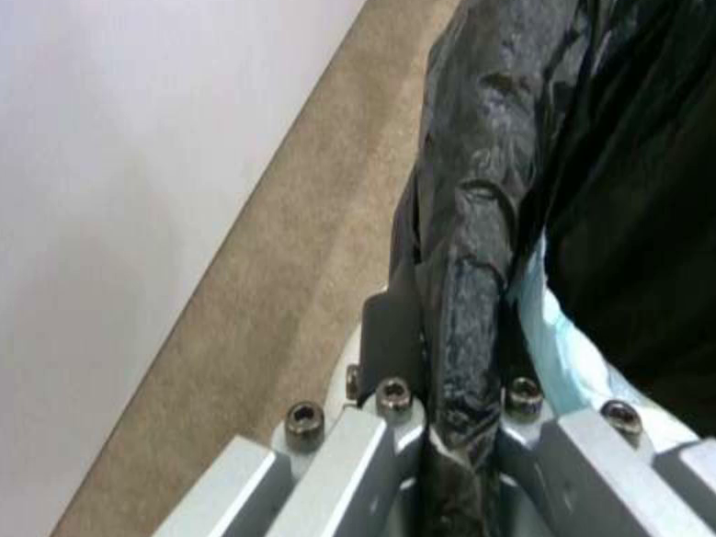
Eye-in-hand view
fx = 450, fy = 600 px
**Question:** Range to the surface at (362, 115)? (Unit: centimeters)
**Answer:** About 82.9 centimeters.

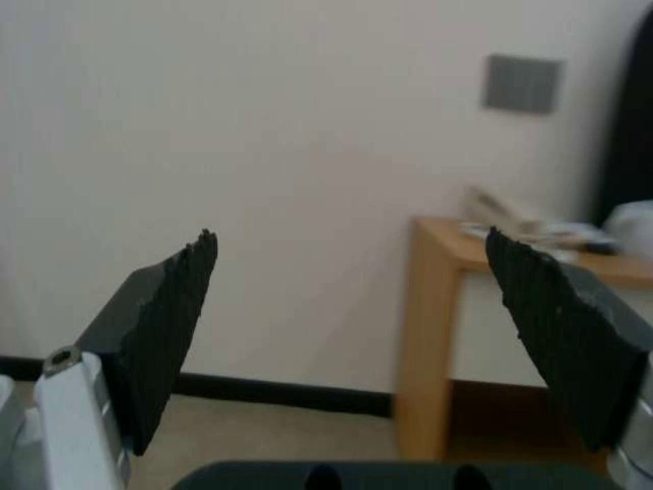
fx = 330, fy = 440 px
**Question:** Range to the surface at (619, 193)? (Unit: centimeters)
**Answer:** About 73.0 centimeters.

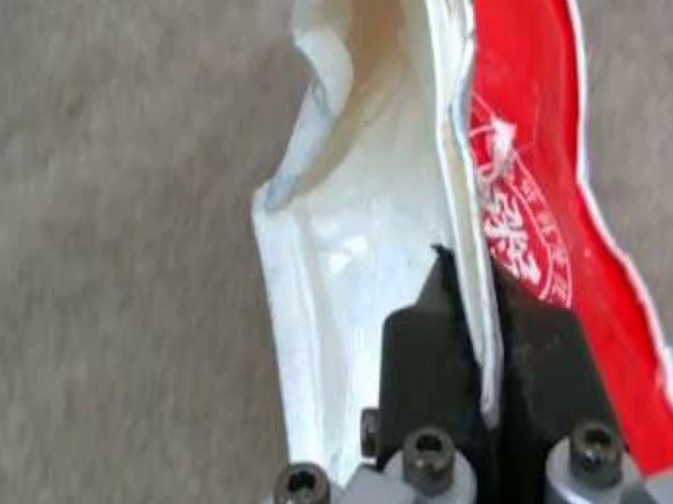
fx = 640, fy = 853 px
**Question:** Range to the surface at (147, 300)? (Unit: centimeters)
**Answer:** About 18.3 centimeters.

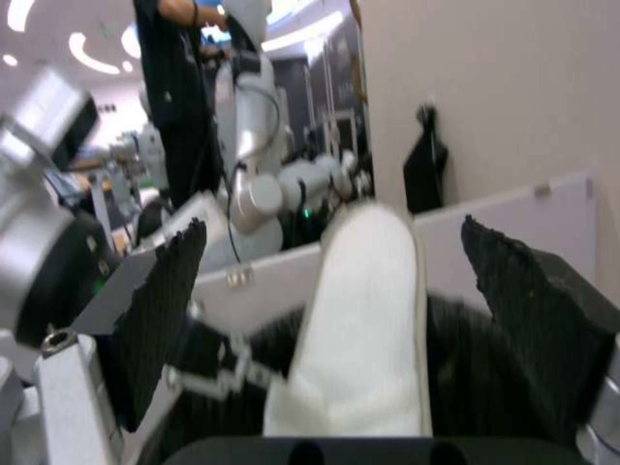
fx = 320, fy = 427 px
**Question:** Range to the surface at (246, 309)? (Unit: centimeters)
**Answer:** About 55.6 centimeters.

